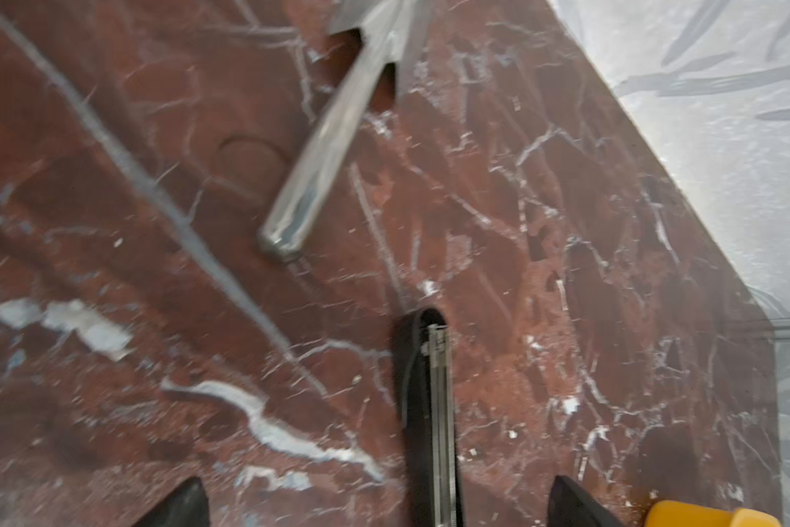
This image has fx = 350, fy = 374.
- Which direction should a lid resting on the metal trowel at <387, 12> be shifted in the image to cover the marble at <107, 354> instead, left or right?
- Left
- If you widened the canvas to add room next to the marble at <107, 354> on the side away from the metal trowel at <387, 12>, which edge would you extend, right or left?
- Left
